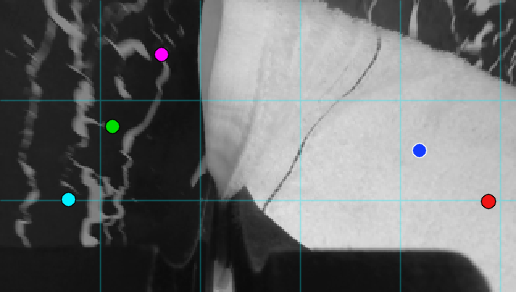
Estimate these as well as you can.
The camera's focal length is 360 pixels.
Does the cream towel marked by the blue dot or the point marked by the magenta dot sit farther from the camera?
the cream towel marked by the blue dot

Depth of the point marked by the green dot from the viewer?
17.9 centimeters

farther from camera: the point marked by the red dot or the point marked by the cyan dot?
the point marked by the red dot

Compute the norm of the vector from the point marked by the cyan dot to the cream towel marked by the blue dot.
19.7 centimeters

